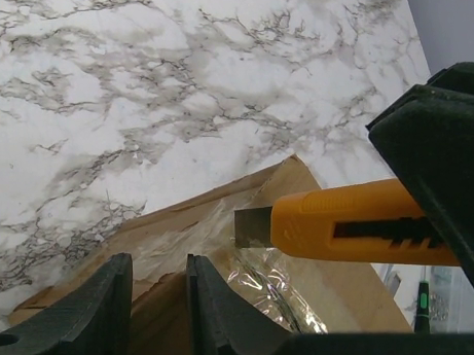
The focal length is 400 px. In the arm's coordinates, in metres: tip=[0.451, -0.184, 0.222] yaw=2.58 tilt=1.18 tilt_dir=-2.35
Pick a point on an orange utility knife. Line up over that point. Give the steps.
Orange utility knife: at (369, 221)
Spot straight below the gripper: (137, 270)
Offset right in the picture ≈ 0.033 m
Offset up in the picture ≈ 0.006 m
Picture right, in the arm's axes = (cos(yaw), sin(yaw)) = (cos(2.58), sin(2.58)) = (-0.846, 0.533)
Picture up, in the arm's axes = (-sin(yaw), cos(yaw)) = (-0.533, -0.846)
Move = offset right * picture right + offset up * picture up = 0.033 * (-0.846, 0.533) + 0.006 * (-0.533, -0.846) = (-0.031, 0.013) m
Target = tip + move = (0.451, -0.184) + (-0.031, 0.013) = (0.420, -0.171) m
Length of the move = sqrt((-0.031)^2 + 0.013^2) = 0.034 m
Lined up to begin with (within 0.02 m)? 0.034 >= 0.02, so no
